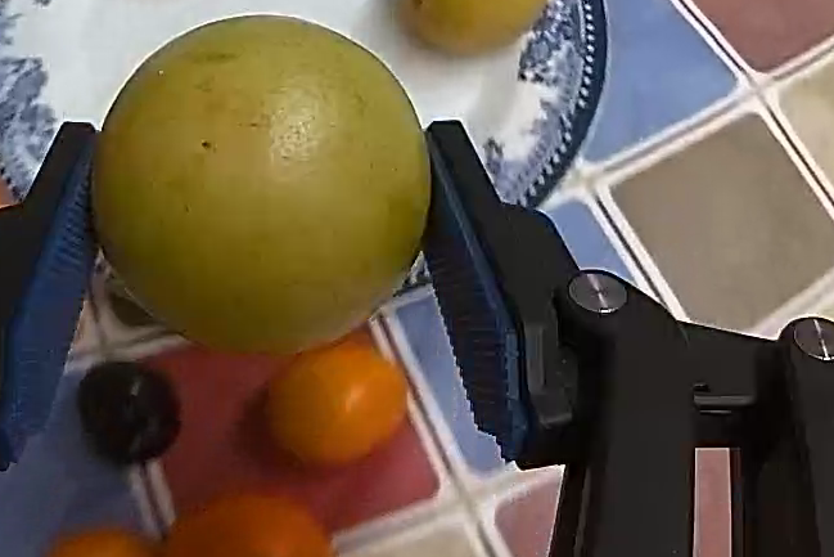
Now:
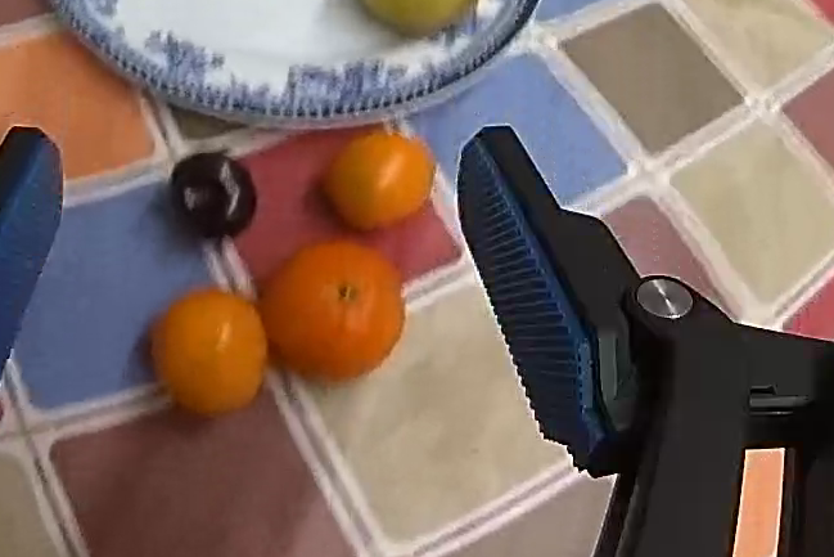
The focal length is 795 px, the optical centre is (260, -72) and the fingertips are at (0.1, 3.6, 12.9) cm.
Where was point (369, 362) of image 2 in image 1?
out of view
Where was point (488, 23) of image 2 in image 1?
[519, 168]
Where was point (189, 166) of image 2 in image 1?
[99, 378]
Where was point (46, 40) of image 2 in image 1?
out of view
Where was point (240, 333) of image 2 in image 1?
out of view
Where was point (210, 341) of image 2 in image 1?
out of view
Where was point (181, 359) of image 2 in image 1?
out of view
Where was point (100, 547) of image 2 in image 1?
out of view
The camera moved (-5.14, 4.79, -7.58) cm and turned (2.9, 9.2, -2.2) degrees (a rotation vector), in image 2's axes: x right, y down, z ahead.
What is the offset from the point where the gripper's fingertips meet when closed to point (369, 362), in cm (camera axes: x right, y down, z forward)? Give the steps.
Match in image 1: out of view, so can't triangulate
Estimated depth: about 19.4 cm
Right of the camera: about 3.0 cm
Down from the camera: about 11.9 cm
From the fingertips = (right, down, depth) - fingertips = (3.0, 11.9, 19.4) - (0.1, 3.6, 12.9) = (2.9, 8.3, 6.5) cm
Between the fingers? no
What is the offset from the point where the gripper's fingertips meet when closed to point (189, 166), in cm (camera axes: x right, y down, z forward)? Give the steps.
Match in image 1: (99, 378)
Lens distortion: too large to triangulate
Estimated depth: about 23.5 cm
Right of the camera: about -2.2 cm
Down from the camera: about 7.3 cm
From the fingertips = (right, down, depth) - fingertips = (-2.2, 7.3, 23.5) - (0.1, 3.6, 12.9) = (-2.3, 3.7, 10.6) cm
Between the fingers? no
